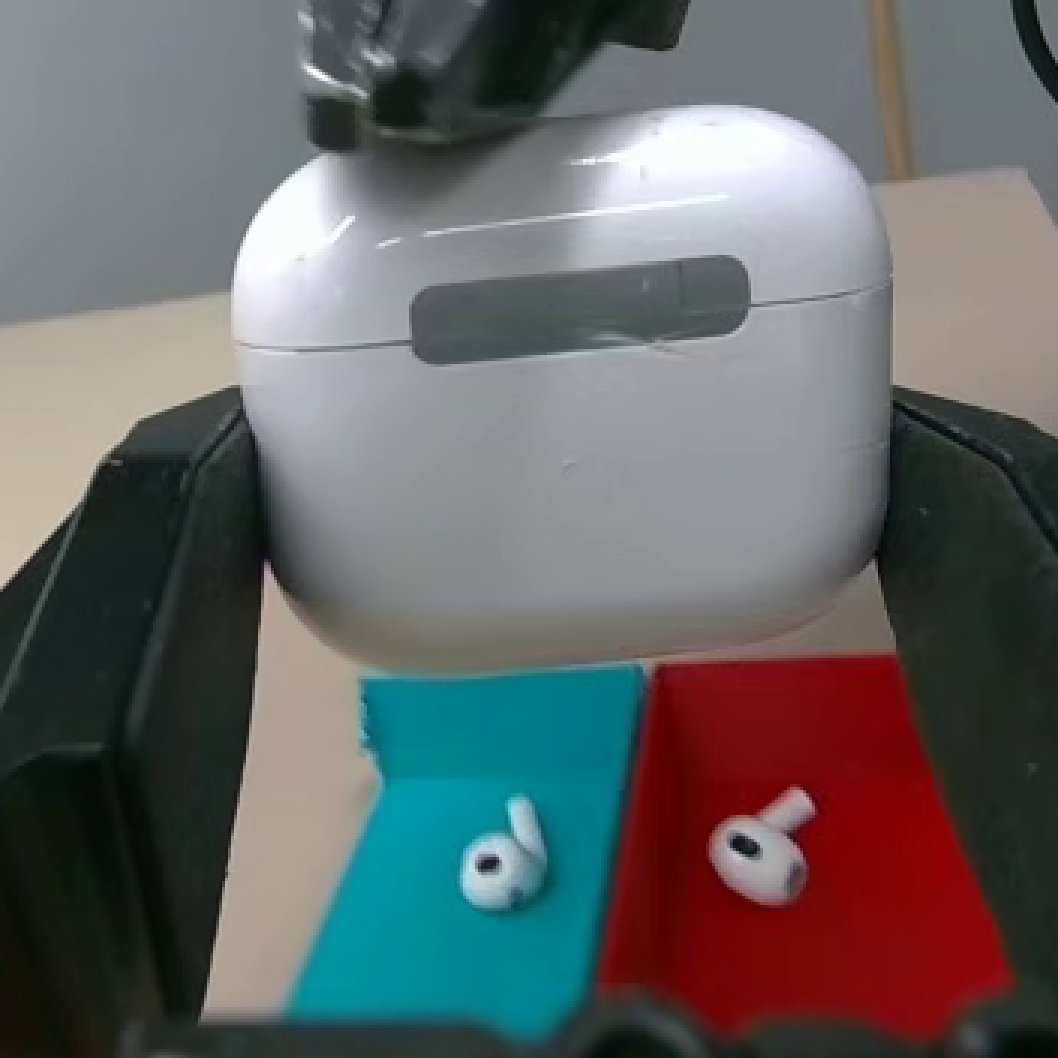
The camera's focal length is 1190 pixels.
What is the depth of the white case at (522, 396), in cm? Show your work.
Physical span ≈ 4.8 cm
Edges: (253, 424), (887, 359)
Span in pixels = √((887 - 253)² + (424 - 359)²) = 637 px
Depth = focal length × physical span / span in pixels = 1190 × 4.8 / 637 = 9.0 cm
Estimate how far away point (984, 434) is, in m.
0.08
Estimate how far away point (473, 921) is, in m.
0.26
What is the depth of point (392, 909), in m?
0.27
